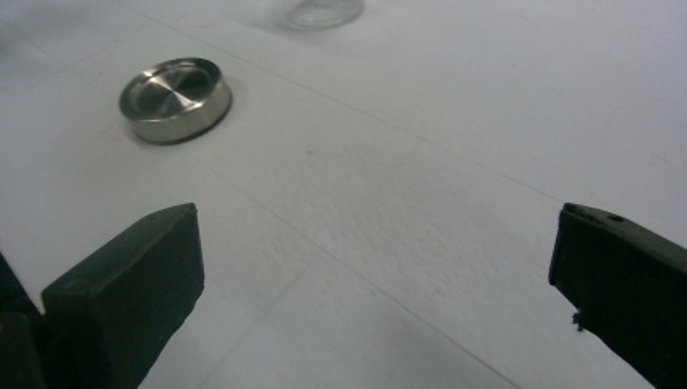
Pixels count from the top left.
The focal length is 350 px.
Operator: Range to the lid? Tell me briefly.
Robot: The lid has a depth from the camera of 23.7 centimeters.
